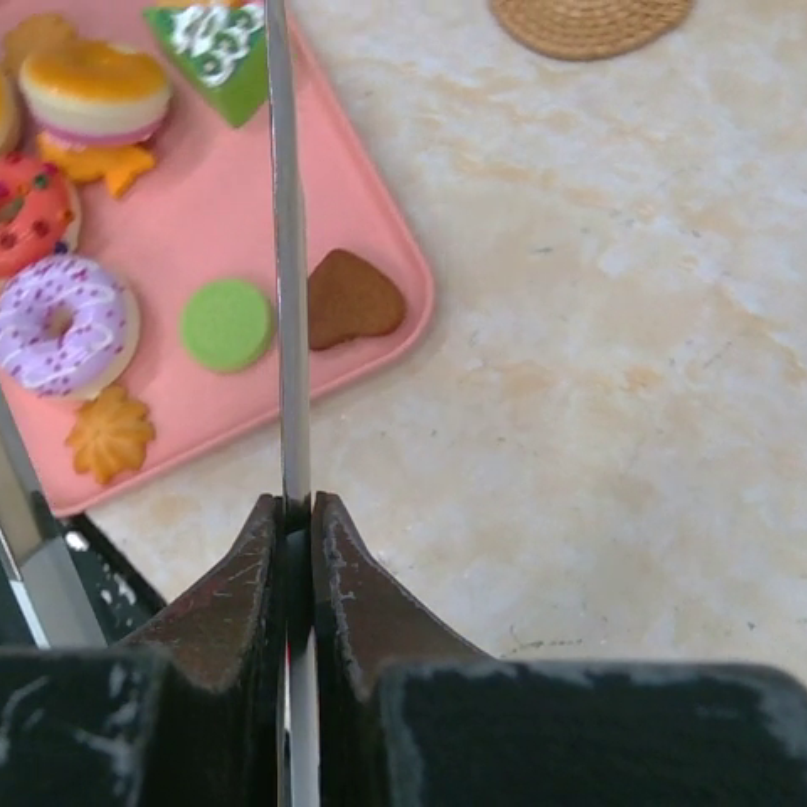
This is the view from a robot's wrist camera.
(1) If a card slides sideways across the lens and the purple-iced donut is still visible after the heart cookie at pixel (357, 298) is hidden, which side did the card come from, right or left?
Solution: Right
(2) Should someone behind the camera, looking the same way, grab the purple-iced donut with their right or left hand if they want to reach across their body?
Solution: Right
